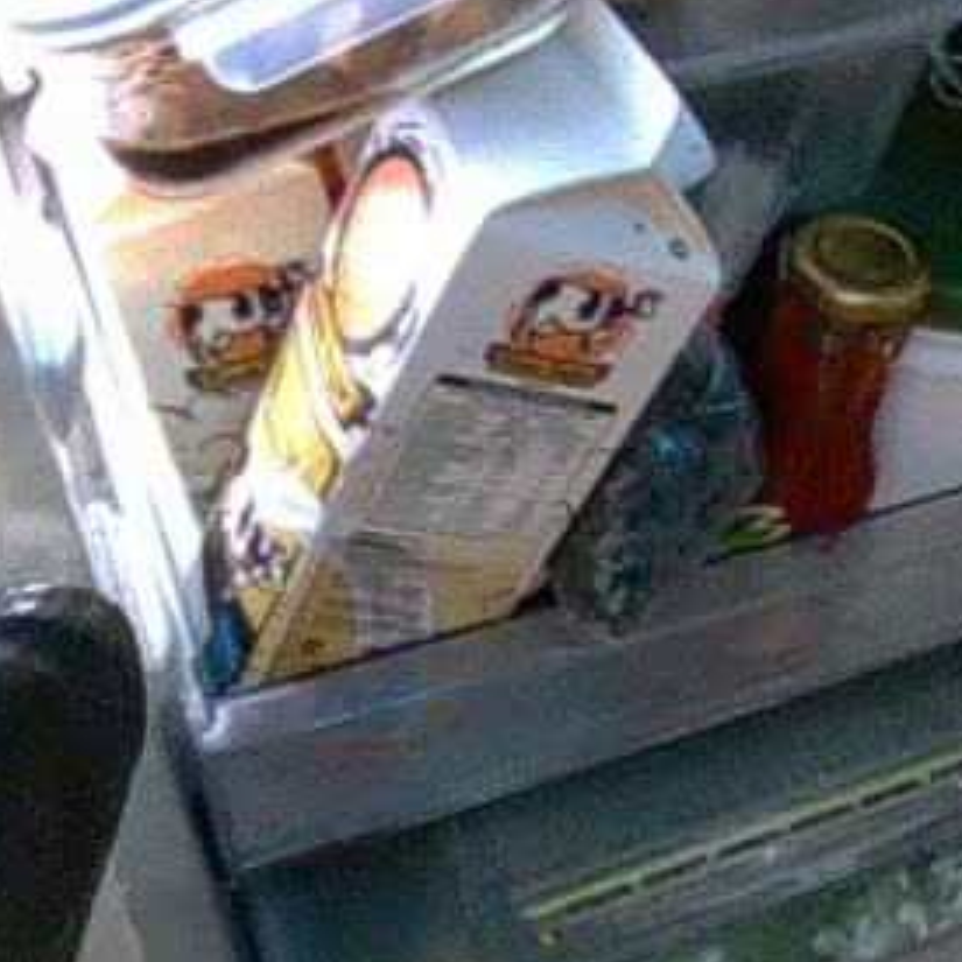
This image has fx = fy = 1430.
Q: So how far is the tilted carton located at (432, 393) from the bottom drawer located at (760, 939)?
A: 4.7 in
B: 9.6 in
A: B
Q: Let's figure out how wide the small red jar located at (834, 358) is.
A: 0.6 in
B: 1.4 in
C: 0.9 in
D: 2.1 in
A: B
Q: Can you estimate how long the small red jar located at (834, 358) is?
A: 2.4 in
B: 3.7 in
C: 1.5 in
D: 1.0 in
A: B
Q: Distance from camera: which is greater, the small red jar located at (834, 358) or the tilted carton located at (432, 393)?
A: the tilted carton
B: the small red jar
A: B
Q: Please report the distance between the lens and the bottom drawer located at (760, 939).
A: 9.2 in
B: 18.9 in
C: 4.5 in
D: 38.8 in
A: B
